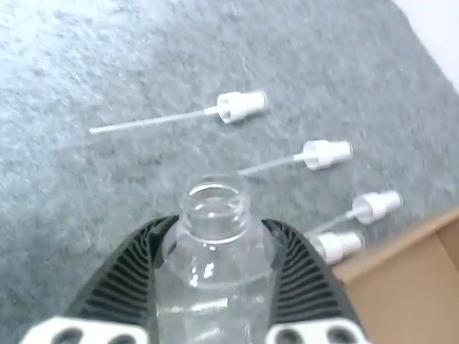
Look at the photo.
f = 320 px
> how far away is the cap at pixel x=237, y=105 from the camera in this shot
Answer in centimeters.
28.4 centimeters
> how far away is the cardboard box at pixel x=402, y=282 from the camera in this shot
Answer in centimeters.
28.1 centimeters
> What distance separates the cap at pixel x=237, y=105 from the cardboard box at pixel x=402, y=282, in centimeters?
21.1 centimeters
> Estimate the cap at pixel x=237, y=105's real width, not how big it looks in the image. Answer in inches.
1.0 inches
